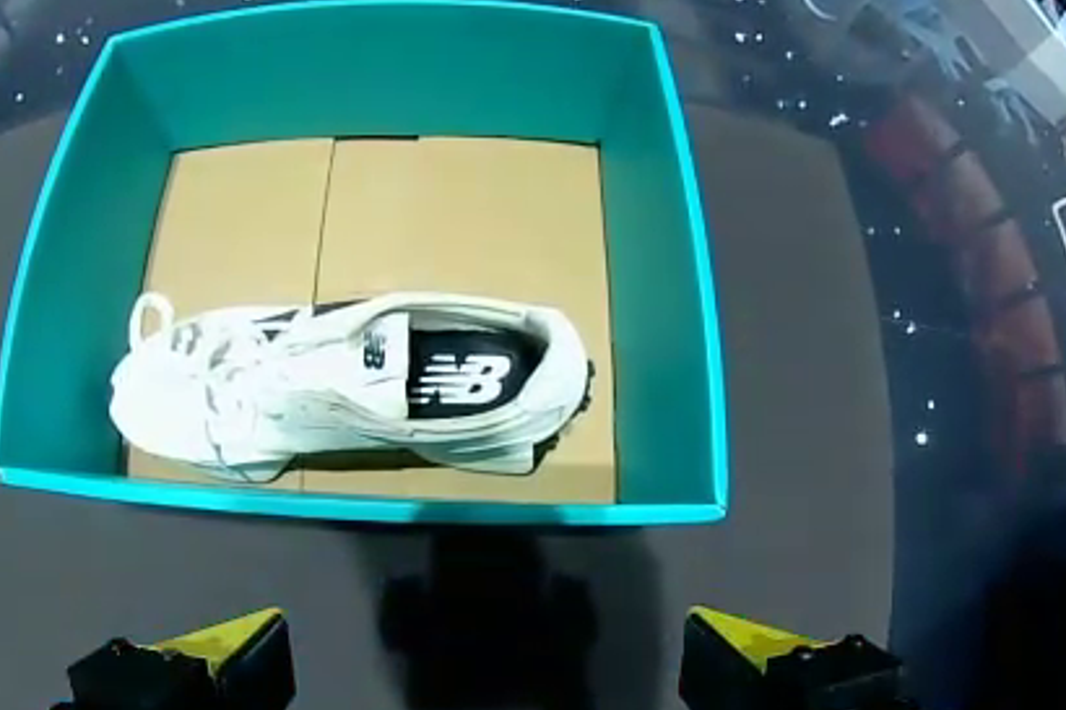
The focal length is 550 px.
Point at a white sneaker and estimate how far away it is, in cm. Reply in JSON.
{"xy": [461, 381], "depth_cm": 31.4}
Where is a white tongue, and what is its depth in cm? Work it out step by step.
Position in the image: (375, 370)
Edge pixels: (372, 411), (377, 317)
Span in pixels = √((377 - 372)² + (411 - 317)²) = 94 px
True span ≈ 4.7 cm
Distance = focal length · true span / span in pixels = 550 · 4.7 / 94 = 27.5 cm
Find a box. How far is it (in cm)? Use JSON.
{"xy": [206, 120], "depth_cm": 34.2}
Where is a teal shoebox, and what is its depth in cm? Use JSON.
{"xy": [386, 68], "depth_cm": 31.6}
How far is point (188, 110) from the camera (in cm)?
32.7
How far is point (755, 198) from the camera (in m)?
0.42
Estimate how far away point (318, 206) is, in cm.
37.5
